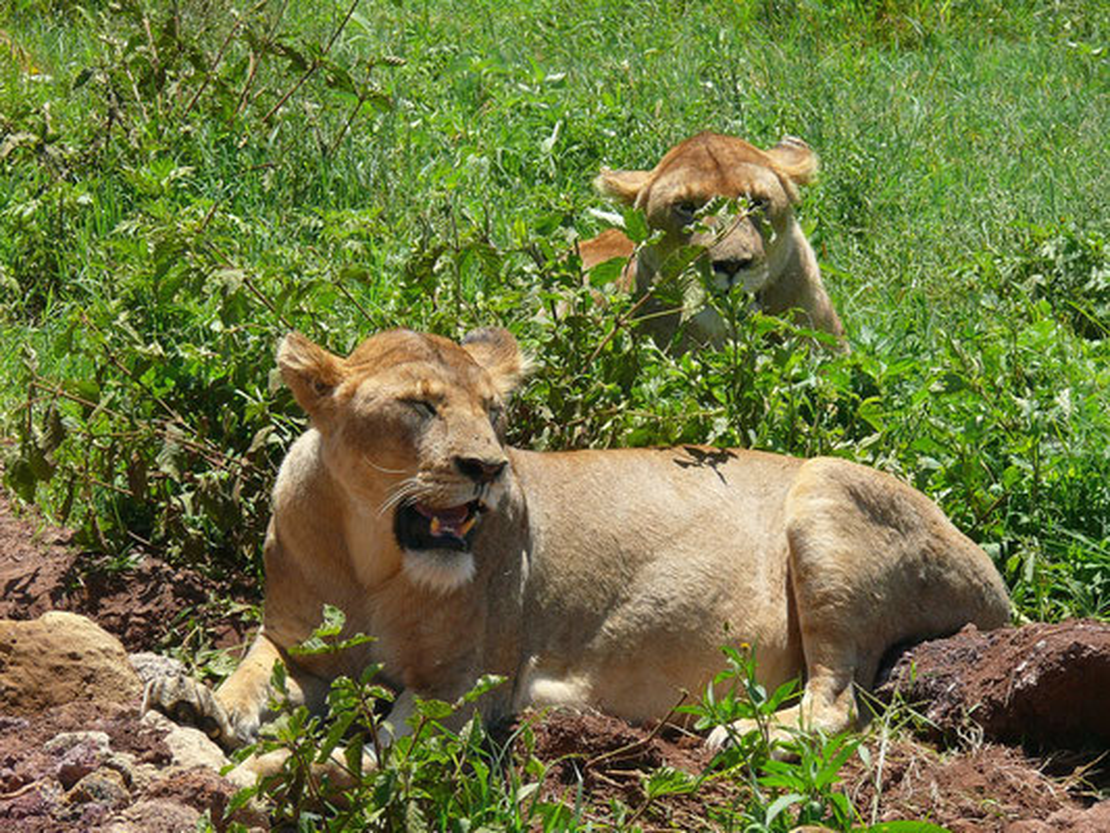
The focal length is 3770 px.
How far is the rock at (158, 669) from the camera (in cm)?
1067.2
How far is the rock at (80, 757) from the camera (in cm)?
878.9
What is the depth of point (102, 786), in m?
8.63
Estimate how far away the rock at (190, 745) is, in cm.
938.7
